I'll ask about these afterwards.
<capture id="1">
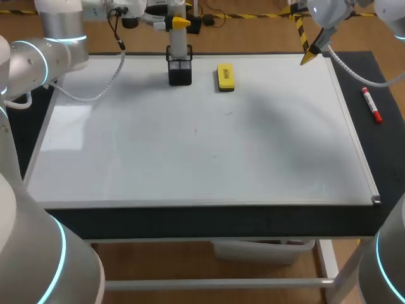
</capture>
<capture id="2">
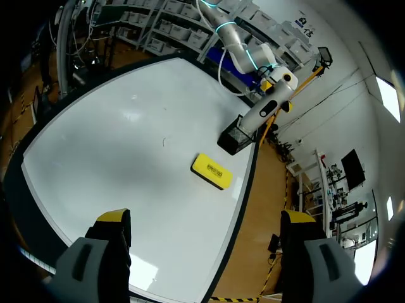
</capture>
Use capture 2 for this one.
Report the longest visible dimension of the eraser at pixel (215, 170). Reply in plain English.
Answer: It's about 11.6cm long.
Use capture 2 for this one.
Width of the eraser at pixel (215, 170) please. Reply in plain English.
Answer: Just about 5.5cm.
